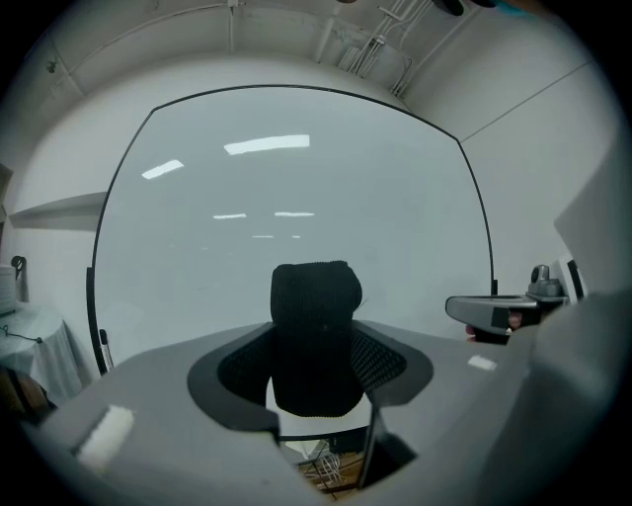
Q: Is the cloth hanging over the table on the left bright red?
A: No, the cloth on the left is a pale whitish color.
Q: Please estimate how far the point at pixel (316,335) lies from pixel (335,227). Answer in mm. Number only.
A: 216
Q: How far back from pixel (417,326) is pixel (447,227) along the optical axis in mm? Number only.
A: 44
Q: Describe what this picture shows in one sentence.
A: A fisheye view shows grey and black gripper parts in front of a large, blank whiteboard in a white-walled room with pipes along the ceiling.
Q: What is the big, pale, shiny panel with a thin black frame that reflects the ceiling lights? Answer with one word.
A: Whiteboard
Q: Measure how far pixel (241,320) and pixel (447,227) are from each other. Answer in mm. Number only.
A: 507
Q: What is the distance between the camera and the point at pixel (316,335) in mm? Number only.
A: 87
